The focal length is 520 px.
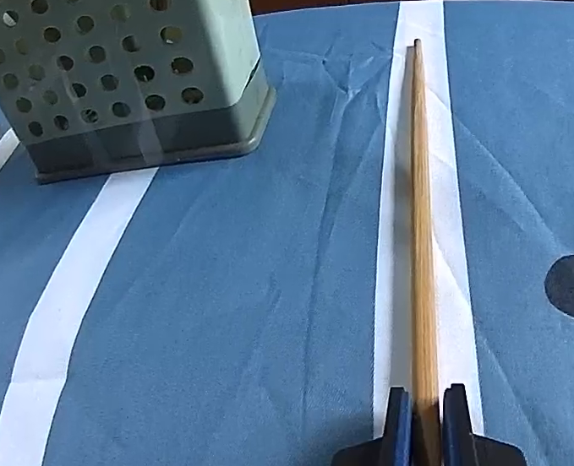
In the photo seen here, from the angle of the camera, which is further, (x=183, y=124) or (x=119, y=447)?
(x=183, y=124)

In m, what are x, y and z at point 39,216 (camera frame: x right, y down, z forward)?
(-0.125, -0.010, 0.240)

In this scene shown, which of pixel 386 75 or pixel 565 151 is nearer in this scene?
pixel 565 151

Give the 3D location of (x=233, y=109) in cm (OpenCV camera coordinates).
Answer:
(-2.4, -5.2, 21.8)

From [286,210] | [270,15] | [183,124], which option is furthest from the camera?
[270,15]

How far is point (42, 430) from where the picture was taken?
15.2 cm

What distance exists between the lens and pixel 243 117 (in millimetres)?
223

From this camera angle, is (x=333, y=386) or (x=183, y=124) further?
(x=183, y=124)

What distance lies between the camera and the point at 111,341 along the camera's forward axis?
17.1cm

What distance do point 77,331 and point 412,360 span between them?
11.9 cm

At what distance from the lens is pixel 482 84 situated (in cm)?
23.1

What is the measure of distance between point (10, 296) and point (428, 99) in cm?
20.6

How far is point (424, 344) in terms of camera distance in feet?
0.45

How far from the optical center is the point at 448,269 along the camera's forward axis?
157 millimetres

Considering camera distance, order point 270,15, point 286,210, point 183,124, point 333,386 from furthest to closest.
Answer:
point 270,15
point 183,124
point 286,210
point 333,386

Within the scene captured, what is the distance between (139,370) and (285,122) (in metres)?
0.13

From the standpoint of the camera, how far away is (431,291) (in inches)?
5.90

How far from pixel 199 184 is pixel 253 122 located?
3.8 centimetres

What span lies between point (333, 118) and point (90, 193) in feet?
0.40

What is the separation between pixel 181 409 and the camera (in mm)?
145

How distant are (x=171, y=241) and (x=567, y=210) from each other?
14.6 centimetres

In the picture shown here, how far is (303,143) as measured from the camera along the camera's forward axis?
0.22 meters

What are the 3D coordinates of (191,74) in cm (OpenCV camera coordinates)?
(-4.1, -6.4, 20.6)
